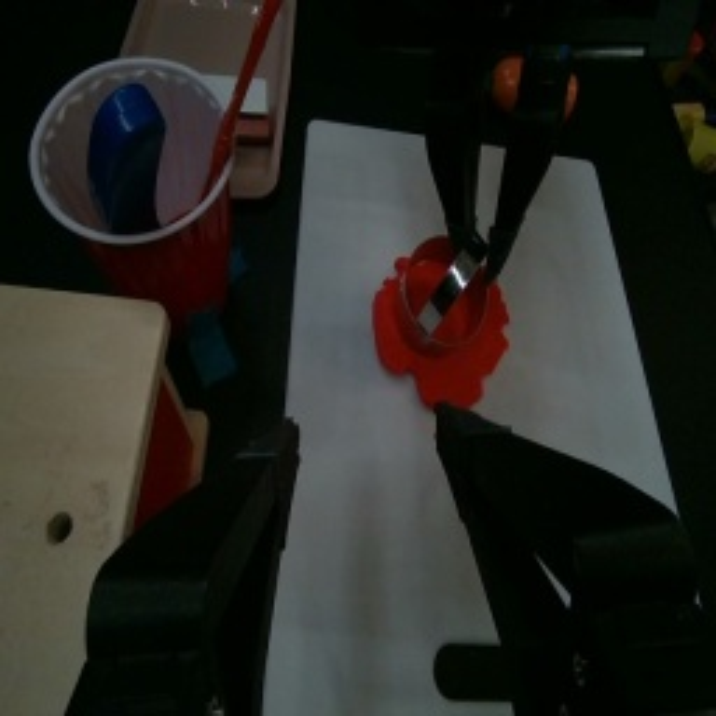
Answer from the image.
Question: What's the distance to pixel (605, 613) from the camera position in inches? Format: JSON
Answer: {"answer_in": 2.8}

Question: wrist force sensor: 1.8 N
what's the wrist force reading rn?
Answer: 1.8 N

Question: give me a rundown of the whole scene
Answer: Two black grippers are working over a white board on a dark surface, and the far one is holding a round cutter on a flattened piece of red dough. To the left there's a cup with a blue item and a red stick-like item in it, a pinkish tray behind it, and a light wooden piece with a hole in front. The lighting is pretty dim.

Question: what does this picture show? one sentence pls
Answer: A robot gripper is pressing a round cutter into flat red dough on a white board, with another gripper's jaws in the foreground.

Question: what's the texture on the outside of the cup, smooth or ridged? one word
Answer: Ridged

Question: What's the depth of the red cup located at (135, 169) in this frame in inches? Format: JSON
Answer: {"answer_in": 7.5}

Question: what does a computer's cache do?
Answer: It keeps recently or frequently used data close by so it can be accessed faster.

